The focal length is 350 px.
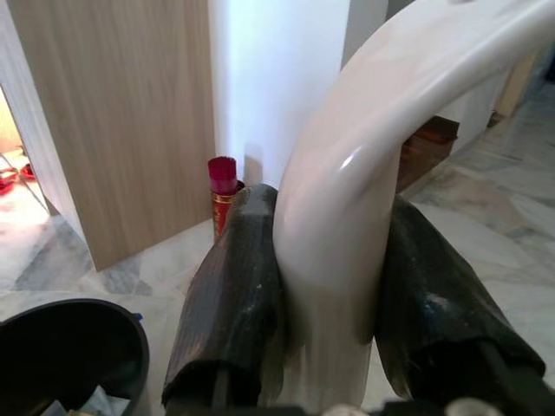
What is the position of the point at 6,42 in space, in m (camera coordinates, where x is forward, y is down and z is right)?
(0.784, -0.367, -0.615)

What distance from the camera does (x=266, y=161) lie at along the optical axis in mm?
1001

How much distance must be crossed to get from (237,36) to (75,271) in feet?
2.647

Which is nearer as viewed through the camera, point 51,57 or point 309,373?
point 309,373

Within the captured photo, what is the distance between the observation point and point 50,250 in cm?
108.0

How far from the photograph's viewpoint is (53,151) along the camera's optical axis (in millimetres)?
849

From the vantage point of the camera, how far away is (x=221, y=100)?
3.431 feet

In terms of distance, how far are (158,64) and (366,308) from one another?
0.981 metres

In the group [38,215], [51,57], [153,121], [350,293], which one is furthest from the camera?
[38,215]

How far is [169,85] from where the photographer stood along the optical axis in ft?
3.110

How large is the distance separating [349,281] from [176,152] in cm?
104.9

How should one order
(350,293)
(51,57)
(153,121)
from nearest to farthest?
(350,293) → (51,57) → (153,121)

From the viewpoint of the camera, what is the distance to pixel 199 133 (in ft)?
3.543

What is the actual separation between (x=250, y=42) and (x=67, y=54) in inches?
16.67

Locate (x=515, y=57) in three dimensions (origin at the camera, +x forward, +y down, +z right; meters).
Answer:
(0.068, -0.029, 0.047)

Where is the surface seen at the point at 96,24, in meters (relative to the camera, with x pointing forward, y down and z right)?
(0.784, -0.410, -0.413)

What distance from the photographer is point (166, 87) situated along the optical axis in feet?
3.095

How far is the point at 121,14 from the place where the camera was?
80.8 centimetres

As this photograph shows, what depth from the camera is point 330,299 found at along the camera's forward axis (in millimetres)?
62

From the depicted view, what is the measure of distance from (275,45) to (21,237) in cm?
100.5

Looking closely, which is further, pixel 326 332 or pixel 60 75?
pixel 60 75

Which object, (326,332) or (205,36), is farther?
(205,36)

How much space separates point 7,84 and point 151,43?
16.78 inches
